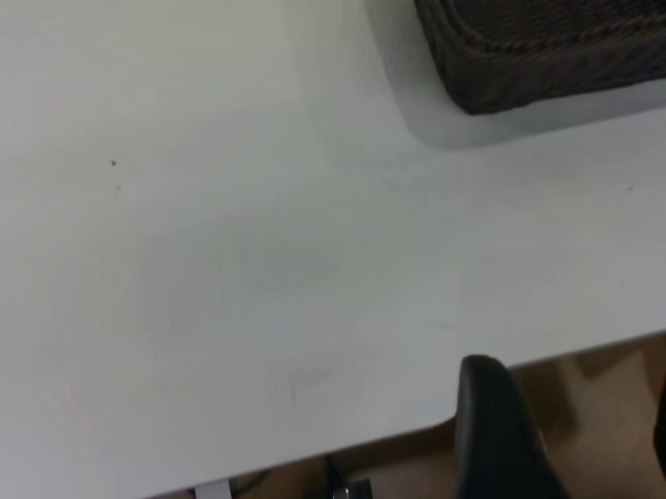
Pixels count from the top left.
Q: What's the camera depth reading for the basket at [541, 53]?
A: 386 millimetres
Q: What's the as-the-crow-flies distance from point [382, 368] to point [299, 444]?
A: 71 millimetres
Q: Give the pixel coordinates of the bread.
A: Not in the image
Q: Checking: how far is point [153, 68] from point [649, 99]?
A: 381 millimetres
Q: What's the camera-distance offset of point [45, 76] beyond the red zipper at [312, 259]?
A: No red zipper in this image
